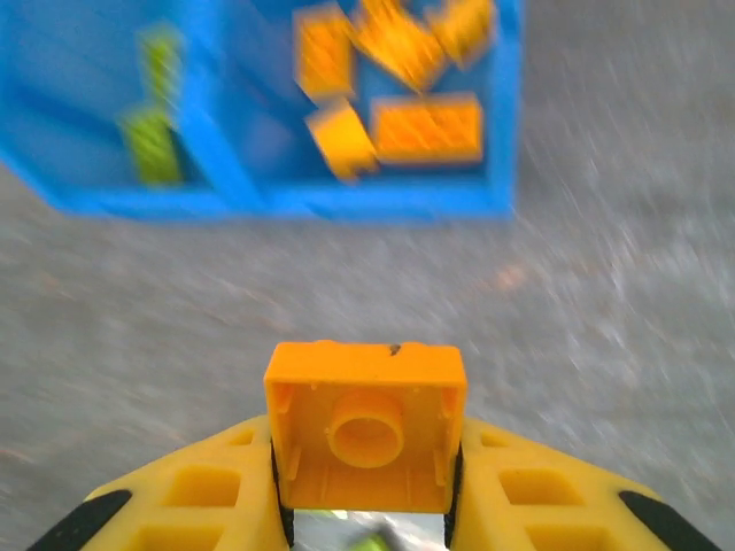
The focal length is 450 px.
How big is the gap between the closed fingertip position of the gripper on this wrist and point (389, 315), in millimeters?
205

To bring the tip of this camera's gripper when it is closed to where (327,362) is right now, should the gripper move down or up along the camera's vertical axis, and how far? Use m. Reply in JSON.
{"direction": "up", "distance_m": 0.019}

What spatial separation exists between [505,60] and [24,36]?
0.958 ft

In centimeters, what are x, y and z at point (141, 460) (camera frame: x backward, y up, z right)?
(-34.4, -14.6, -17.8)

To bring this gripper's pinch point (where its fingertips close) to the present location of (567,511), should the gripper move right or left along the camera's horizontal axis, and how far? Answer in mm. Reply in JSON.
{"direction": "right", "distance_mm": 25}

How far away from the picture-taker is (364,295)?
303 mm

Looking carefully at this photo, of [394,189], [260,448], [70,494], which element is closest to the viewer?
[260,448]

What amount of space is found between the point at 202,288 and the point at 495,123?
24.4 centimetres

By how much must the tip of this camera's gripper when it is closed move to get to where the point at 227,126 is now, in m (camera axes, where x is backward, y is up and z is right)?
(-0.133, 0.108, -0.073)

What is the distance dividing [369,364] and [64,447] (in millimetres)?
402

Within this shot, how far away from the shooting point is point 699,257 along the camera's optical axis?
0.822ft

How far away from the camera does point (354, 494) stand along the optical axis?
0.271 feet

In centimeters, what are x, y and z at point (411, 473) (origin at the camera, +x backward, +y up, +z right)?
(-8.4, -3.8, 0.7)

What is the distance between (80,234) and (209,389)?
178mm

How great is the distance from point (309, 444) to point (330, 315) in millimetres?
229

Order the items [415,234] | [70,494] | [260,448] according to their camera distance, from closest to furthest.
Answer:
[260,448] < [415,234] < [70,494]

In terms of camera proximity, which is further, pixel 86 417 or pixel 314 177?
pixel 86 417

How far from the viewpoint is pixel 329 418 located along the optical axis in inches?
3.18

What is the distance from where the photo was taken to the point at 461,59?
0.284 metres

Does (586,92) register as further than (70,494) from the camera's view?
No

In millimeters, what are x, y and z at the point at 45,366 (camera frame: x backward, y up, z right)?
(-377, -81, -278)

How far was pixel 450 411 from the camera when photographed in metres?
0.078

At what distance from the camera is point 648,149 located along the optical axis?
261 millimetres

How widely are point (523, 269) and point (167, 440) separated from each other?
28.8 centimetres

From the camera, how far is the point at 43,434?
37.3 centimetres

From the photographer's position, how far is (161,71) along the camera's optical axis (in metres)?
0.332

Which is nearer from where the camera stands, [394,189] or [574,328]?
[394,189]
